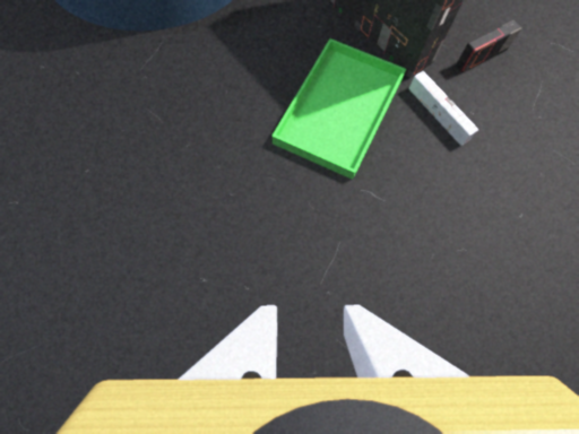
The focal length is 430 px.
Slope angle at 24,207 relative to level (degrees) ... 0°
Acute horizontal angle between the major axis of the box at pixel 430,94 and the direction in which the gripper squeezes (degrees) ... 57°
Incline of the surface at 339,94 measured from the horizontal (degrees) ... 0°
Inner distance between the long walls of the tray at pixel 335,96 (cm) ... 6.6cm
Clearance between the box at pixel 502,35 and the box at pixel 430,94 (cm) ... 4.1cm
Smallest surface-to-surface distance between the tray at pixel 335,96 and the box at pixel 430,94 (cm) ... 0.9cm
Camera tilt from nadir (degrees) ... 22°
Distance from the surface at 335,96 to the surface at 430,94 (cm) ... 7.7cm
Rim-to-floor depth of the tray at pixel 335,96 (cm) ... 1.0cm
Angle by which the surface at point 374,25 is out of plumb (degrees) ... 0°
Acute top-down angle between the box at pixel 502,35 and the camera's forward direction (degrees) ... 55°
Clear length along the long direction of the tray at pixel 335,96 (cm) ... 10.6cm
